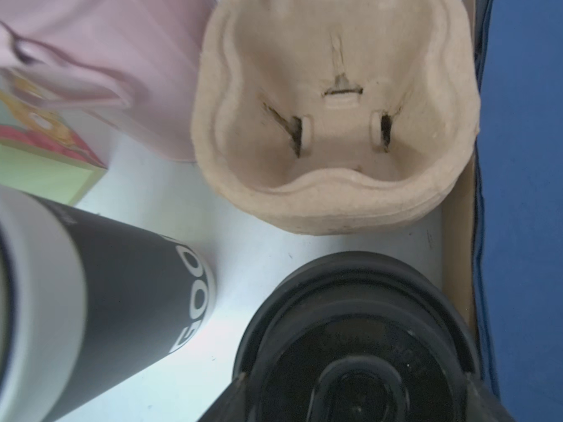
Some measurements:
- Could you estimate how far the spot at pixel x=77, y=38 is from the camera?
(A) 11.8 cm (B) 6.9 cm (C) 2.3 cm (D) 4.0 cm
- A
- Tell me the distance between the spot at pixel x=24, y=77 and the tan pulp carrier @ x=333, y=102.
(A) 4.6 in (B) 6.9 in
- A
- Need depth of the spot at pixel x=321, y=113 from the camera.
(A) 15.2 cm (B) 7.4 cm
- A
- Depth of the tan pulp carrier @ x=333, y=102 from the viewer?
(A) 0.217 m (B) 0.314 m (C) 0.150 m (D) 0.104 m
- C
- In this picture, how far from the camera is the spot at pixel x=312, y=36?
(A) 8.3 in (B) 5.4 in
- B
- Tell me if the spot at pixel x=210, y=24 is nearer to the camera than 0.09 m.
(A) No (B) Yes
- A
